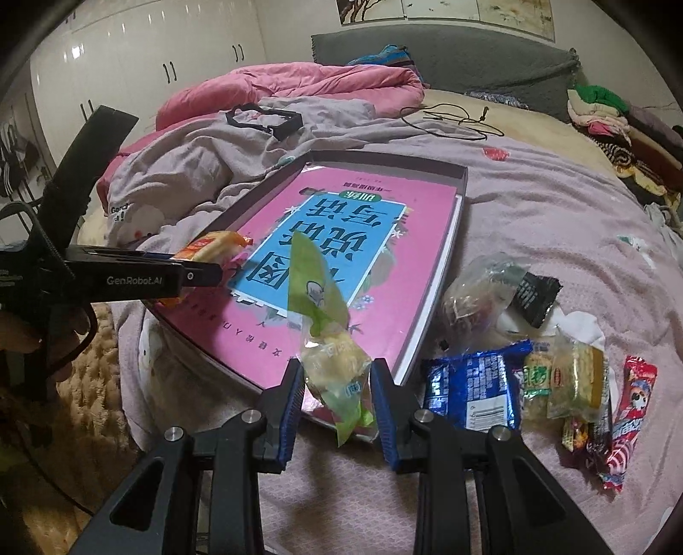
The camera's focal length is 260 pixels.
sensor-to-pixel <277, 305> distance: 197 mm
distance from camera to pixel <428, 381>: 137 mm
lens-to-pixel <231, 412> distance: 153 mm
